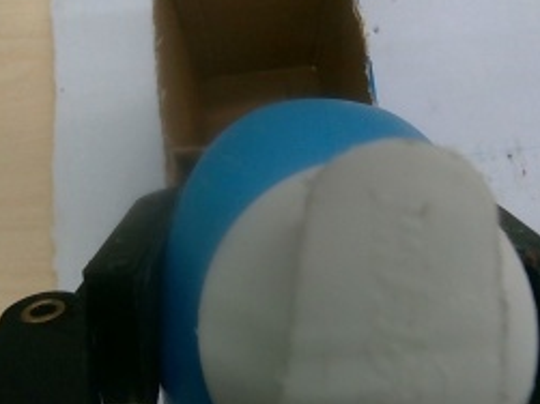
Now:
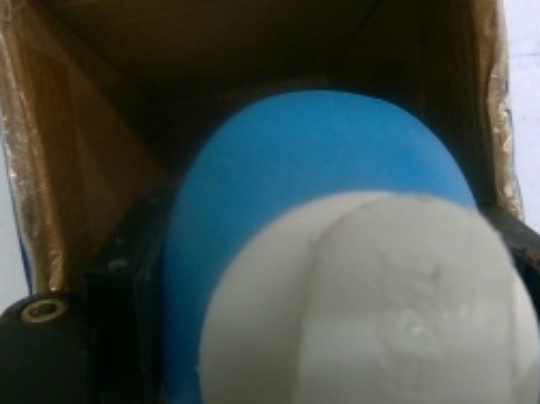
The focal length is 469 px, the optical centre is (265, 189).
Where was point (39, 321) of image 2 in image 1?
on the gripper
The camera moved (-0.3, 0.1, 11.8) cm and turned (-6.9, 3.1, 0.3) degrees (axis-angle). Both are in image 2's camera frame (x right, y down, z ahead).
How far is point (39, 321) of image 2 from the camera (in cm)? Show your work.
In image 1: it moves with the camera, so can't triangulate
Depth by eye: about 6.6 cm
